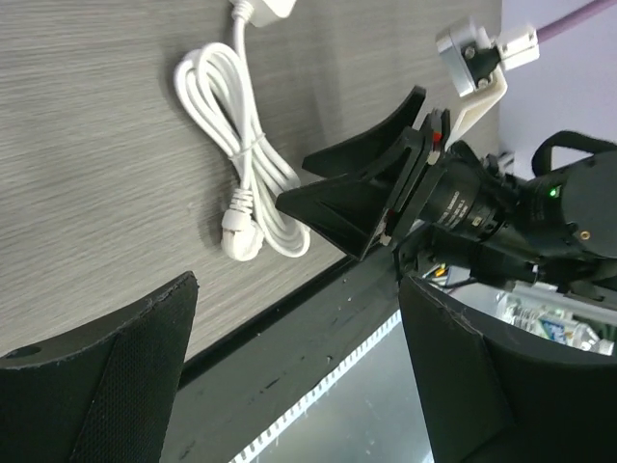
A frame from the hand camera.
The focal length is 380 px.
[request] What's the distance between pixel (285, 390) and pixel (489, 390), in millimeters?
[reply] 345 millimeters
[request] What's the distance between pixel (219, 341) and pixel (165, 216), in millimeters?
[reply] 123 millimeters
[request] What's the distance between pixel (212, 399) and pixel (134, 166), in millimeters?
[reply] 209 millimeters
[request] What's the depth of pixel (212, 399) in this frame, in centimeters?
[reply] 33.1 centimeters
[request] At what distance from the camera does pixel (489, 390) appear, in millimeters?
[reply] 79 millimeters
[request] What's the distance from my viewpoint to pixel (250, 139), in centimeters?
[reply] 28.1 centimeters
